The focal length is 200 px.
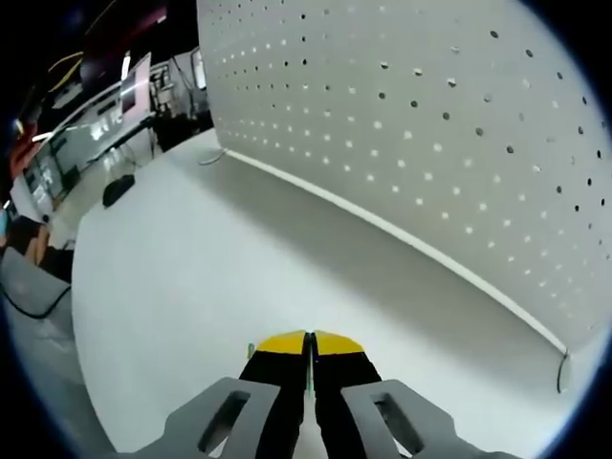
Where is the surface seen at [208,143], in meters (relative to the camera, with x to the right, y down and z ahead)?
(-0.236, -0.219, 0.396)

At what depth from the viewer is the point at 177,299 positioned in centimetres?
15.0

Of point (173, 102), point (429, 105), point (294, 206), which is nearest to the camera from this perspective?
point (429, 105)

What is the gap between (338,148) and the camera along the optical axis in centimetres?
18.0

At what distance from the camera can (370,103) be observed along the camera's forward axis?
128 mm

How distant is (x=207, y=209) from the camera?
232 mm

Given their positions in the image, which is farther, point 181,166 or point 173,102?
point 173,102

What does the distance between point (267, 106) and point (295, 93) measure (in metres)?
0.052

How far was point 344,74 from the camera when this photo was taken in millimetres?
123

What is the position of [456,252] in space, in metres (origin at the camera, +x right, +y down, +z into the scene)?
(0.135, 0.014, 0.150)

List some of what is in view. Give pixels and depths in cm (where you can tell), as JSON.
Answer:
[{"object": "thin teal hook", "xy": [310, 376]}, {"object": "white table", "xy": [181, 288], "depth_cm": 15.8}]

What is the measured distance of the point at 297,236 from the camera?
19.6 centimetres

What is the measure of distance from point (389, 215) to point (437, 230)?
1.97 inches

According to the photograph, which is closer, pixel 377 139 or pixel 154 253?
pixel 377 139

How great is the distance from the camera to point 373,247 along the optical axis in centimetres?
18.5

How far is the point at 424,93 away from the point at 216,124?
345mm

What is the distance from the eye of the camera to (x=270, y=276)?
0.168 metres
